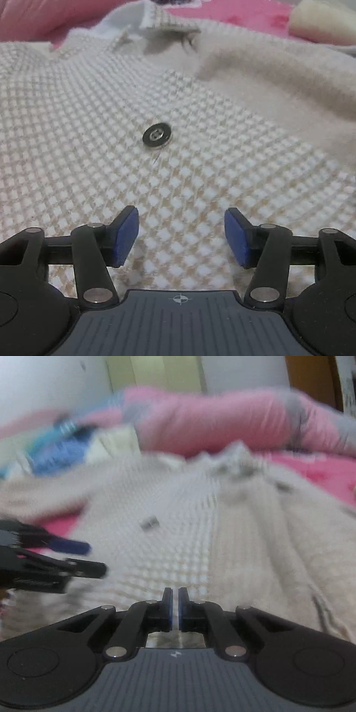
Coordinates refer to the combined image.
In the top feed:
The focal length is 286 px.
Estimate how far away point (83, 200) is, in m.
0.207
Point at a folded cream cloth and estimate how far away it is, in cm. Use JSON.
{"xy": [347, 25], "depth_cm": 43.8}
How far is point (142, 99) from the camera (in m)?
0.316
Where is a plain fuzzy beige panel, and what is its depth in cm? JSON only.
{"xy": [287, 95], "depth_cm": 28.0}
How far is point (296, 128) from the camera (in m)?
0.246
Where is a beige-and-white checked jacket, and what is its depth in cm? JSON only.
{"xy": [90, 140], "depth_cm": 26.6}
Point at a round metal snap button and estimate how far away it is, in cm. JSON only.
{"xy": [156, 135], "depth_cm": 25.1}
